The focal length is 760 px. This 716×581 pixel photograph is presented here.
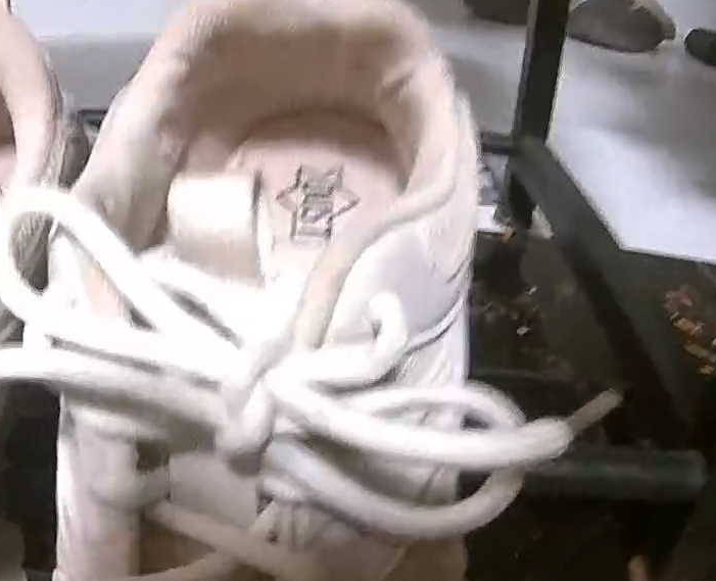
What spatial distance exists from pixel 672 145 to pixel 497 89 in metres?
0.191

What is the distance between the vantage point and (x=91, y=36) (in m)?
0.920

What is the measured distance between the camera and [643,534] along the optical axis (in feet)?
0.754

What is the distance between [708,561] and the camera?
0.686 ft

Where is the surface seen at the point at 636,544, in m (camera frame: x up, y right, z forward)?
(-0.082, 0.096, 0.236)

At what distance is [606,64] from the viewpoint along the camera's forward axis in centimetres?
101.0

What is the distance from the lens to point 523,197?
0.464 meters

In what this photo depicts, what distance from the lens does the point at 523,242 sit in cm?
44.8

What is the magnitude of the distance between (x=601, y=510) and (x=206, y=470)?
0.606 ft

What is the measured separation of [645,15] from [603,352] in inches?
39.43

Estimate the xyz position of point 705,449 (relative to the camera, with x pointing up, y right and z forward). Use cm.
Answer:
(-4.1, 10.0, 19.9)

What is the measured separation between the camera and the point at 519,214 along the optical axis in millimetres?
469

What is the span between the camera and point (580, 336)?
364 millimetres

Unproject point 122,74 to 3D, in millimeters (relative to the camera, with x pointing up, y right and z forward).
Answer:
(233, -237, 748)

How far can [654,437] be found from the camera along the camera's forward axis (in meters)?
0.224
